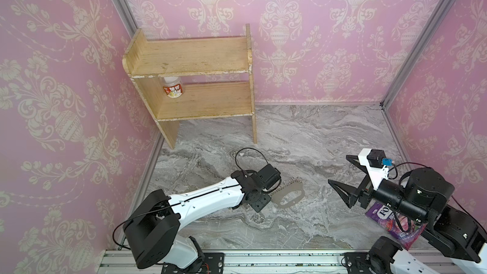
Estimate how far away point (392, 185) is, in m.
0.510
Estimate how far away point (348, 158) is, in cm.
61.8
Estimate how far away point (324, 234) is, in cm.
81.2
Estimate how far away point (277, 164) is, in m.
0.998
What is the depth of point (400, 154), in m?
1.039
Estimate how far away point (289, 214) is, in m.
0.857
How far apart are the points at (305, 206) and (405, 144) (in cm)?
61.5
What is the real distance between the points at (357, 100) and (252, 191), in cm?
92.9
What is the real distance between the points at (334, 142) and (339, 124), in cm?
12.5
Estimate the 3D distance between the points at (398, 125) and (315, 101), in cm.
44.0
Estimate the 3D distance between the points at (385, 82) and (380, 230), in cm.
72.6
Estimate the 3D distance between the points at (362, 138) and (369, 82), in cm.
30.7
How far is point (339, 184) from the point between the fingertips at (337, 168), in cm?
6.5
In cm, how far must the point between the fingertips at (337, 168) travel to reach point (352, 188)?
8.9
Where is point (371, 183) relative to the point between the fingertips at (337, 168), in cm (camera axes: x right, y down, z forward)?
4.8, 1.8, -8.5
